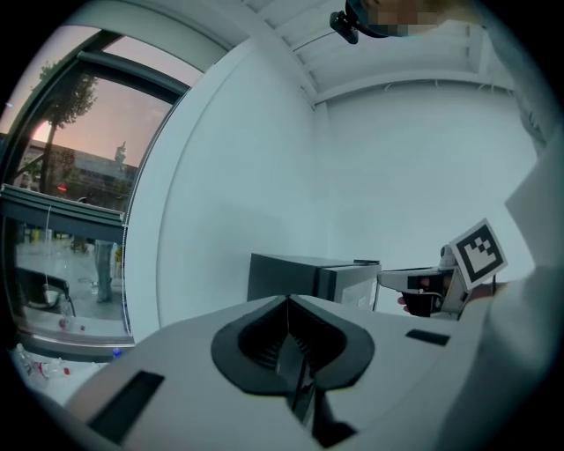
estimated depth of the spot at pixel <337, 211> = 0.956 meters.
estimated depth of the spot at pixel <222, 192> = 0.479 meters.
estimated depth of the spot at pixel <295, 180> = 0.855 meters.
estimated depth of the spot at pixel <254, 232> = 0.592 meters.
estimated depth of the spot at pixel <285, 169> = 0.783 meters.
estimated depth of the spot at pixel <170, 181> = 0.326 meters.
